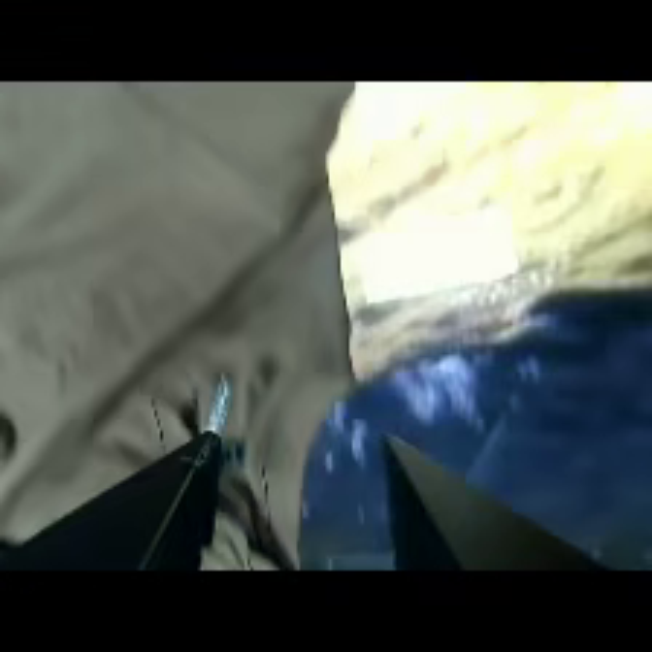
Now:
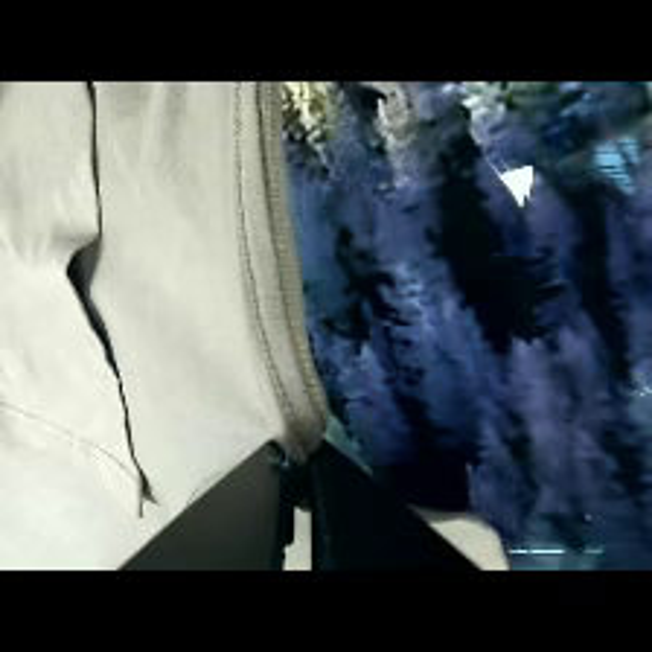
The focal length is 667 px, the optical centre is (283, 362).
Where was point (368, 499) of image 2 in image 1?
on the gripper
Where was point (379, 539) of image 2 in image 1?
on the gripper
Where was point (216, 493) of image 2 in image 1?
on the gripper
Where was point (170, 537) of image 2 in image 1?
on the gripper
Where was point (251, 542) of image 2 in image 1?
on the gripper
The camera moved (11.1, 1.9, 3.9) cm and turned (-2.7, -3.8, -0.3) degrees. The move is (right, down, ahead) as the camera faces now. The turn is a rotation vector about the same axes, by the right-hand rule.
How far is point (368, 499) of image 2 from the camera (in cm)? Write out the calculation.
Match in image 1: it moves with the camera, so can't triangulate
Depth ≈ 14.8 cm
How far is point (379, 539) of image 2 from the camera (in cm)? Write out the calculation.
Match in image 1: it moves with the camera, so can't triangulate
Depth ≈ 13.0 cm
